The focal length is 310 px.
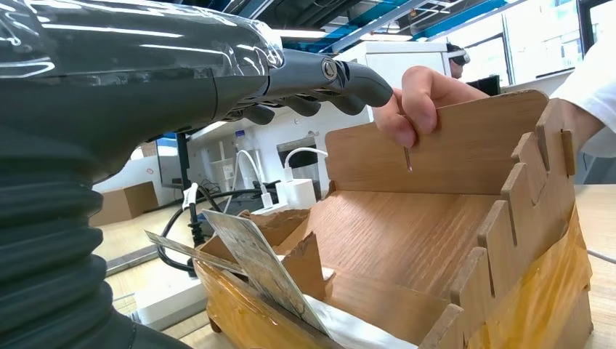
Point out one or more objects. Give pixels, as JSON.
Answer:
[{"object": "pale card", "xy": [255, 265]}]

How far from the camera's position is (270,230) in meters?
0.260
